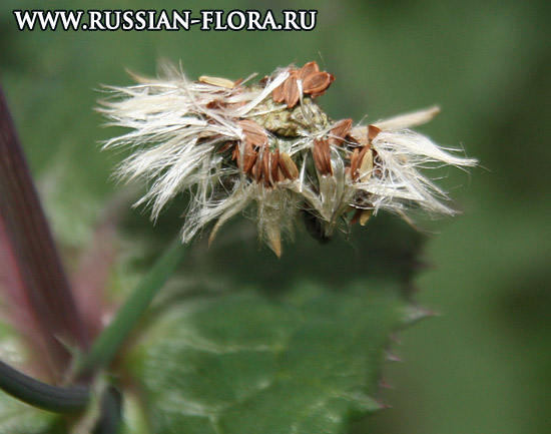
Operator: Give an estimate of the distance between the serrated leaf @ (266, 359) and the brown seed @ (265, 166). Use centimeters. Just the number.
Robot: 1.9
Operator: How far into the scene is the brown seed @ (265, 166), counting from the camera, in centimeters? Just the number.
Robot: 6.2
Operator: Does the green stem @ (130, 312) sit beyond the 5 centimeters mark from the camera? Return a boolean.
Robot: True
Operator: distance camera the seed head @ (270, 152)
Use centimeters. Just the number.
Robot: 6.2
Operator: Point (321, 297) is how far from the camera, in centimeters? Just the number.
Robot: 7.7
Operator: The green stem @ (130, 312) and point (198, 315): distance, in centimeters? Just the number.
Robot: 1.3
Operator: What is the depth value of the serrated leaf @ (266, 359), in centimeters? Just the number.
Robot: 7.5
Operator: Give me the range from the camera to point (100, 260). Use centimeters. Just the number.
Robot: 8.0
